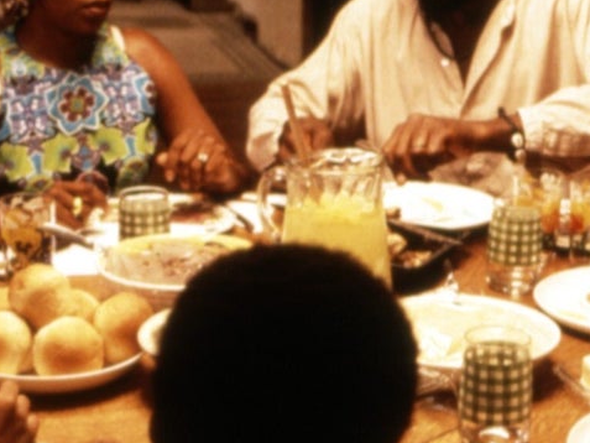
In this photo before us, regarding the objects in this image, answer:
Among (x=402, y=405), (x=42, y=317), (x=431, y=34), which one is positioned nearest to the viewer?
(x=402, y=405)

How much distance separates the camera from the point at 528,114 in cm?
246

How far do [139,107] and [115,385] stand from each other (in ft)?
3.88

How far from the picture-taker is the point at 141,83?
2.72 metres

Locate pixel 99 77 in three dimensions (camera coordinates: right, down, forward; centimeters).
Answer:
(-42, -32, 267)

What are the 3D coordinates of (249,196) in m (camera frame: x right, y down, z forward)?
(-0.09, -0.05, 2.49)

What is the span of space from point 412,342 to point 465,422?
0.57m

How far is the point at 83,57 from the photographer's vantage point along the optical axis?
268 centimetres

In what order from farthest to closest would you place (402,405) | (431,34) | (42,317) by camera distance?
(431,34), (42,317), (402,405)

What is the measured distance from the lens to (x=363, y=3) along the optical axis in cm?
295

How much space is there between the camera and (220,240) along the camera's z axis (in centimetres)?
206

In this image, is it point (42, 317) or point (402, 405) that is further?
point (42, 317)

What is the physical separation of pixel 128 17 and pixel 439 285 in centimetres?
910

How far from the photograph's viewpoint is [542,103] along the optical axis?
252 centimetres

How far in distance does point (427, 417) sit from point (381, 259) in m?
0.28

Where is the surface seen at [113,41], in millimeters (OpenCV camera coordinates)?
(-406, -404, 2743)

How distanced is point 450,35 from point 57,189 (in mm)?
1134

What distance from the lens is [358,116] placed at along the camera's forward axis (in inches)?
120

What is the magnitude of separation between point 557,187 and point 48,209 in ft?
2.93

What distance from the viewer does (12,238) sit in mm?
2015

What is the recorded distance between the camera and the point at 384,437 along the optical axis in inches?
35.0
